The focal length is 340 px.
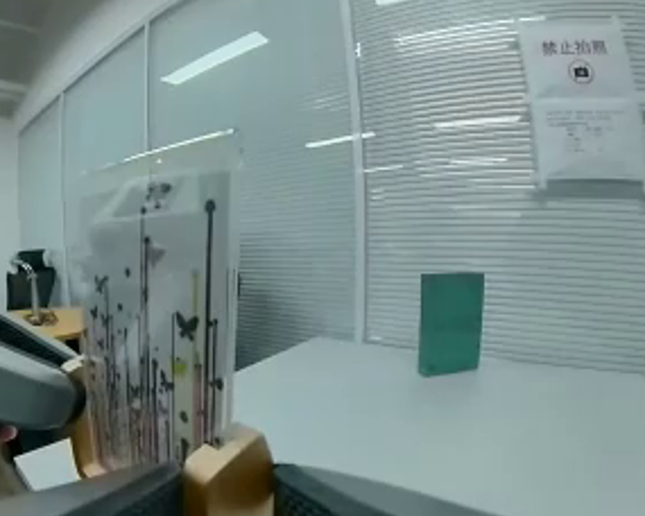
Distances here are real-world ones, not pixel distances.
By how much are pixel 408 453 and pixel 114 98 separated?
7.526ft

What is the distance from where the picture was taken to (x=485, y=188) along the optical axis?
1.017m

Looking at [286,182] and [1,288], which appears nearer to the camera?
[286,182]

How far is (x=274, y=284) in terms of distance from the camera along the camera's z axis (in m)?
1.334

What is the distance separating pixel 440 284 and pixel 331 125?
2.253 ft

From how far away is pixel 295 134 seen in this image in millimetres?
1278

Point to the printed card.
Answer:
[159,306]

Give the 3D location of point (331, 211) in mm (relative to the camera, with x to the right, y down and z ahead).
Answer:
(34, -163, 1224)

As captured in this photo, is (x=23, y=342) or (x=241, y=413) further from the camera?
(x=241, y=413)

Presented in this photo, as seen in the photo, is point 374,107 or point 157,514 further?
point 374,107

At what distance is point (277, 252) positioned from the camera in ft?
4.349

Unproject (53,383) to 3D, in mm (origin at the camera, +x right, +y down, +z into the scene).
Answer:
(-103, 48, 100)

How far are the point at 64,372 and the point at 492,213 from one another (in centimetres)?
110.1

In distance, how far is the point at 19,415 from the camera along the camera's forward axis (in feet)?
0.293

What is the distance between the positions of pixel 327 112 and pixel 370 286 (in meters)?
0.633

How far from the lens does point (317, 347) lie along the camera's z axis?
1.108m

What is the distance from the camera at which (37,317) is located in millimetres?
1335

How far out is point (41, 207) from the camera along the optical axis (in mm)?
2294
